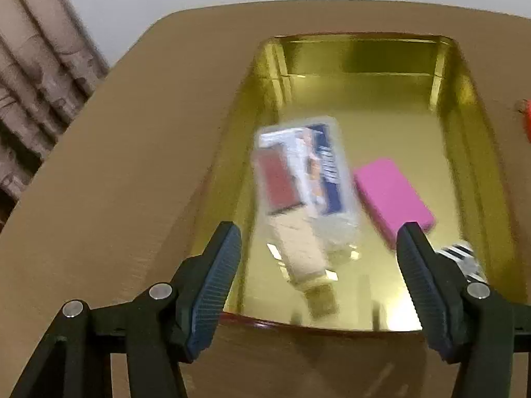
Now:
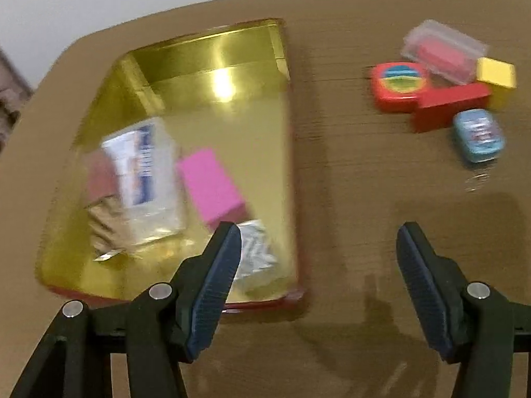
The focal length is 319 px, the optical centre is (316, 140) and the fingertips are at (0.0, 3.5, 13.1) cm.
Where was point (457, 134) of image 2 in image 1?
out of view
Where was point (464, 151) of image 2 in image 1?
out of view
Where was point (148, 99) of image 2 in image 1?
[281, 90]
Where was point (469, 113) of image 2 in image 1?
out of view
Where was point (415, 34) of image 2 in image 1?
out of view
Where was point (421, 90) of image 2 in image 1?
out of view
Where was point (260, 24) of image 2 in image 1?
[432, 39]
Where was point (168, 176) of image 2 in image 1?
[350, 185]
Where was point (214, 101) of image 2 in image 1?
[357, 105]
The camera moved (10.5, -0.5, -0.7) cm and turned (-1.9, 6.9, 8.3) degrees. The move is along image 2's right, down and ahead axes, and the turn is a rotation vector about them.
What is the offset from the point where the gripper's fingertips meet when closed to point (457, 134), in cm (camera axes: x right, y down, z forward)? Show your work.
Same point in image 1: out of view, so can't triangulate
Estimated depth ≈ 23.2 cm
Right of the camera ≈ 11.0 cm
Down from the camera ≈ -0.5 cm
Offset = (right, down, depth) - fingertips = (11.0, -0.5, 23.2) - (0.0, 3.5, 13.1) = (11.0, -4.0, 10.1) cm
Would closing now pinch that exact spot? no
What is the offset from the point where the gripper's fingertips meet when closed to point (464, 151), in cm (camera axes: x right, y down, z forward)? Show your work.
Same point in image 1: out of view, so can't triangulate
Estimated depth ≈ 22.5 cm
Right of the camera ≈ 11.3 cm
Down from the camera ≈ 0.8 cm
Offset = (right, down, depth) - fingertips = (11.3, 0.8, 22.5) - (0.0, 3.5, 13.1) = (11.3, -2.7, 9.4) cm
Would closing now pinch that exact spot? no
